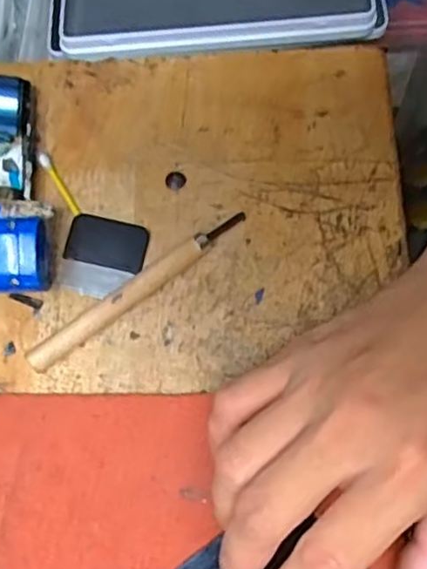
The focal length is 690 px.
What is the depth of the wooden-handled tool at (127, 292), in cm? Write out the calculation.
Opposite edges: (29, 367), (245, 214)
Physical size across the view: about 12.7 cm
Size in the image = sqrt((245 - 29)^2 + (367 - 214)^2) = 265 px
Distance from the camera = focal length * physical size / size in the image = 690 * 12.7 / 265 = 33.1 cm
